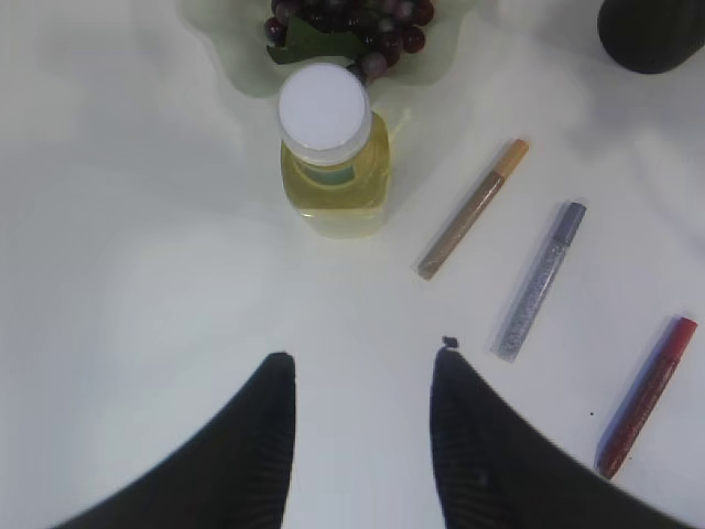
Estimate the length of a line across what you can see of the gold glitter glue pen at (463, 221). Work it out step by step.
Physical size ≈ 13.1 cm
Edges: (422, 275), (524, 141)
Apparent size = √((524 - 422)² + (275 - 141)²) = 168 px
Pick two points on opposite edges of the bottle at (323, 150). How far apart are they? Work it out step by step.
Physical size ≈ 5.8 cm
Edges: (281, 153), (388, 147)
Apparent size = √((388 - 281)² + (153 - 147)²) = 107 px
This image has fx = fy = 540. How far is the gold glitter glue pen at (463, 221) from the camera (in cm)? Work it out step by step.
Distance = focal length · physical size / apparent size = 540 · 13.1 / 168 = 42.1 cm
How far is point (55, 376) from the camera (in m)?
0.420
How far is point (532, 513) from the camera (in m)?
0.064
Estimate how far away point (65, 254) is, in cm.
43.1
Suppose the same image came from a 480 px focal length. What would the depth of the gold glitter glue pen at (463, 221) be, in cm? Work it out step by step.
Distance = focal length · physical size / apparent size = 480 · 13.1 / 168 = 37.4 cm
